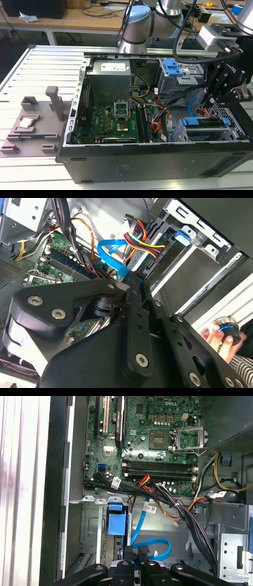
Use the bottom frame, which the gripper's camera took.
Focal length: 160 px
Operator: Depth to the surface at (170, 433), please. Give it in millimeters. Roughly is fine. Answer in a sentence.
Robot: Measured from the camera, the surface at (170, 433) is 343 mm away.
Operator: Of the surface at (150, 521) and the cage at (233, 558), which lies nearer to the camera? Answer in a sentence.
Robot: Looking at the surface at (150, 521) and the cage at (233, 558), the camera sits closer to the cage at (233, 558).
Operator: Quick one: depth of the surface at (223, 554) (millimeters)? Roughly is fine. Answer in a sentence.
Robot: The picture puts the surface at (223, 554) at a depth of 195 mm.
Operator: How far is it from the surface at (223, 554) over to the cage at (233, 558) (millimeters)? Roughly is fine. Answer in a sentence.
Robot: The Euclidean distance from the surface at (223, 554) to the cage at (233, 558) measures 13 mm.
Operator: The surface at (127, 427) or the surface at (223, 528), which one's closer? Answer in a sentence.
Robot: Comparing the surface at (223, 528) with the surface at (127, 427), the nearer to the camera is the surface at (223, 528).
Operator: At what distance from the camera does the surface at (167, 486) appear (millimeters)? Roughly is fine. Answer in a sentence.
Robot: The surface at (167, 486) is at a depth of 335 mm.
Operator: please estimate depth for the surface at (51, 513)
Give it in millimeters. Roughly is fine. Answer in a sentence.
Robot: From the viewpoint of this photo, the surface at (51, 513) is 180 mm away.
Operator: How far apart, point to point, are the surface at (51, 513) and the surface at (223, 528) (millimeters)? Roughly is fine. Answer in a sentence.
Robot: The vector from the surface at (51, 513) to the surface at (223, 528) has a length of 249 mm.
